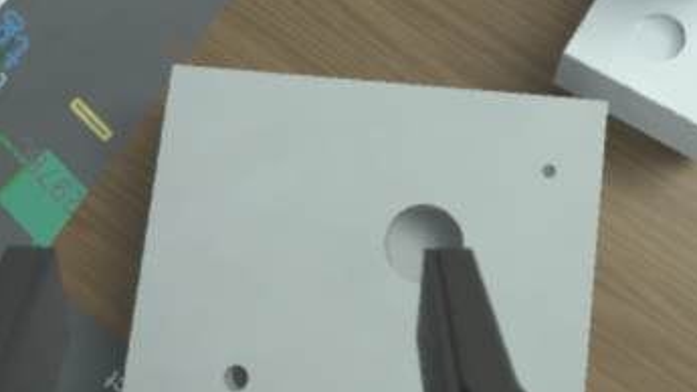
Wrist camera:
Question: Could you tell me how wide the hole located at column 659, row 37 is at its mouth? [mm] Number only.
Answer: 17

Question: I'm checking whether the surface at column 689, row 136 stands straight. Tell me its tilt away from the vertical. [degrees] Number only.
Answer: 0

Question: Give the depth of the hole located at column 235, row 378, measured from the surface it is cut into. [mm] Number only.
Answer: 12

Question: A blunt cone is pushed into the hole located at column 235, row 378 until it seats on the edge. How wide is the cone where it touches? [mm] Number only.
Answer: 9

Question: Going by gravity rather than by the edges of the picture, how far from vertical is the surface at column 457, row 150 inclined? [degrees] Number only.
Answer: 90

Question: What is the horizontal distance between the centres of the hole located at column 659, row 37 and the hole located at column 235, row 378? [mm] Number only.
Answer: 184

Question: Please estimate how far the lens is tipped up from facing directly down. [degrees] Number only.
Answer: 11

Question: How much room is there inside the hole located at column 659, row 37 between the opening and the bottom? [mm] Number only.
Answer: 5

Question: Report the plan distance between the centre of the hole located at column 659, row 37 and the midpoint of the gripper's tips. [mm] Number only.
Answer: 135

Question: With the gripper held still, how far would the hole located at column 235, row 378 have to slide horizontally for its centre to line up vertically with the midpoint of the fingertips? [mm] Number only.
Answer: 50

